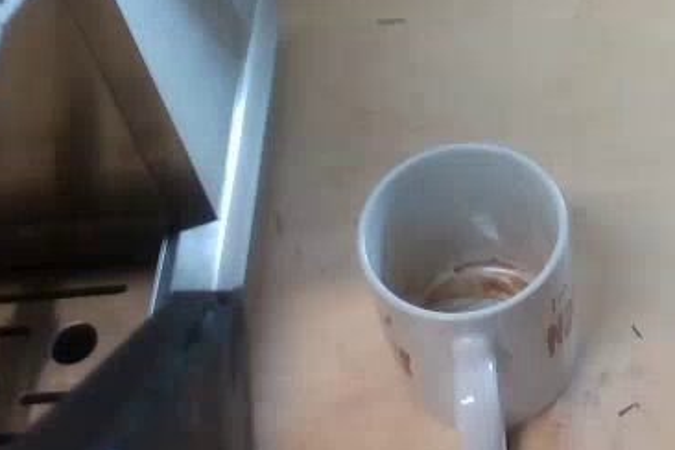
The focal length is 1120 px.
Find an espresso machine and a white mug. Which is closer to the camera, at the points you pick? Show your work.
Espresso machine: pixel (71, 21), depth ≈ 40.8 cm
White mug: pixel (463, 229), depth ≈ 48.5 cm
Comparison: 40.8 < 48.5
Closer: espresso machine
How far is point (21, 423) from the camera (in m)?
0.44
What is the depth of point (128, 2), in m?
0.42
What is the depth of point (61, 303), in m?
0.47
